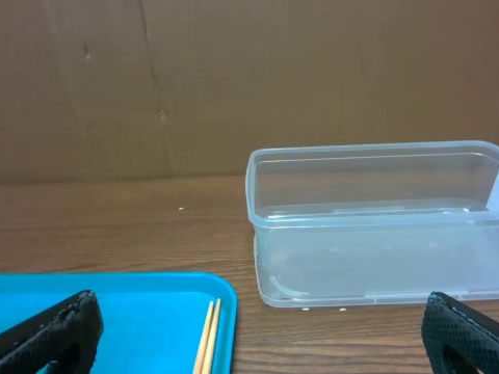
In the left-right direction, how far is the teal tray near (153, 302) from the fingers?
left by 4.4 in
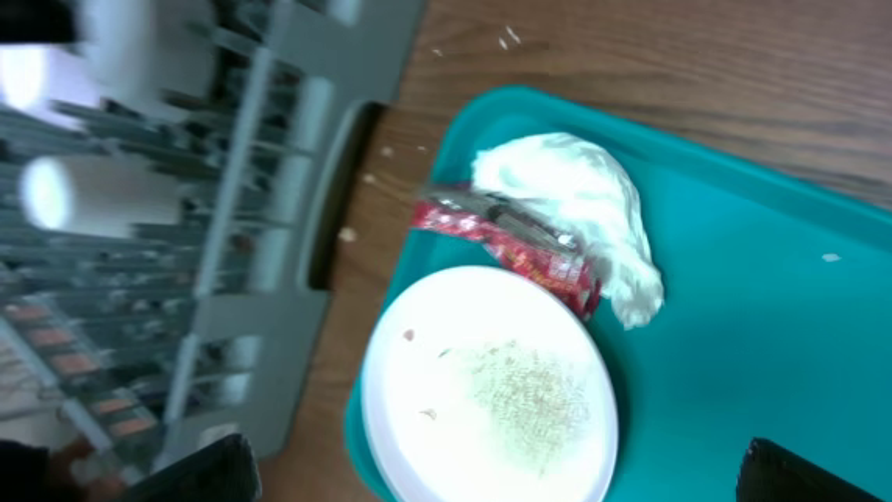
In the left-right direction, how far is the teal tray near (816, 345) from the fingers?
right by 6.3 in
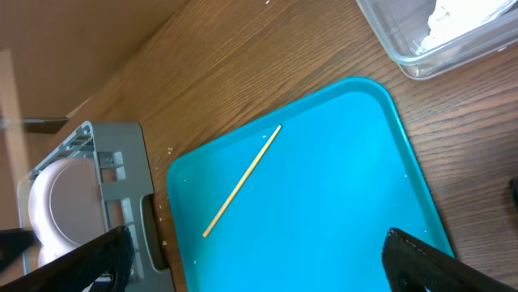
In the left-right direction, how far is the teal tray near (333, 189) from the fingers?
right by 3.9 in
